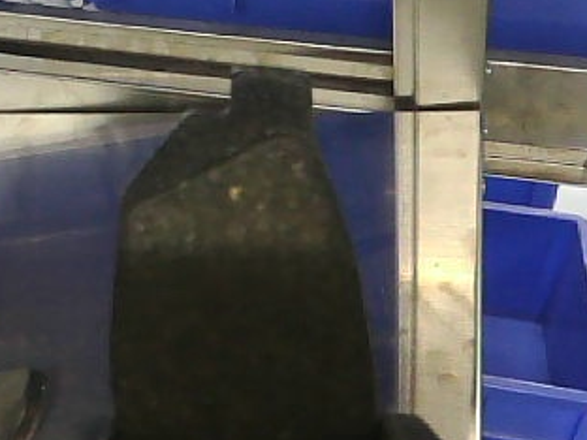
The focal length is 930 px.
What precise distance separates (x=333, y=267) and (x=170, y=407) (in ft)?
0.08

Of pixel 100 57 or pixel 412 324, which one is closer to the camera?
pixel 412 324

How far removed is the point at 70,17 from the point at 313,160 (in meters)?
0.67

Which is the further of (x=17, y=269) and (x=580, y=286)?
(x=580, y=286)

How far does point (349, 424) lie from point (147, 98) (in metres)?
0.63

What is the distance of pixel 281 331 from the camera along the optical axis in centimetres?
10.7

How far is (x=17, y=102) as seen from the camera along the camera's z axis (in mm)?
735

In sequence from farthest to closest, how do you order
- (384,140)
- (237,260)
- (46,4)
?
(46,4)
(384,140)
(237,260)

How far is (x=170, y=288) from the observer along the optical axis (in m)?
0.11

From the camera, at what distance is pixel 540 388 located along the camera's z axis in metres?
0.99

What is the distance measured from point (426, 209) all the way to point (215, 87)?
220 mm

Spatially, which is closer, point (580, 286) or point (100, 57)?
point (100, 57)

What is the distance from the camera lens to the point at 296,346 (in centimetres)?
10.7

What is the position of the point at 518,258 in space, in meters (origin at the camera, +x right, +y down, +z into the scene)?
(0.317, 0.055, 1.336)

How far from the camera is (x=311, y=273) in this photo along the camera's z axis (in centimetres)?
10.6

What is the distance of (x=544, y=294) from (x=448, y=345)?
0.92 meters

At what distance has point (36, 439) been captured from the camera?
43.7 centimetres

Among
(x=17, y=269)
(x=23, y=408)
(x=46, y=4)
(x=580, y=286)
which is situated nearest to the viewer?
(x=23, y=408)

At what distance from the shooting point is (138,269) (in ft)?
0.35

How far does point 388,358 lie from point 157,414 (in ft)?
1.25

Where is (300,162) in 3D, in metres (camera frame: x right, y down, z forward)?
(0.001, -0.007, 0.108)

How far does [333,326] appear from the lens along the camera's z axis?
0.352 ft

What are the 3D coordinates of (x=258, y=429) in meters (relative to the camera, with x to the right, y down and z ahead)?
(-0.004, 0.025, 0.109)
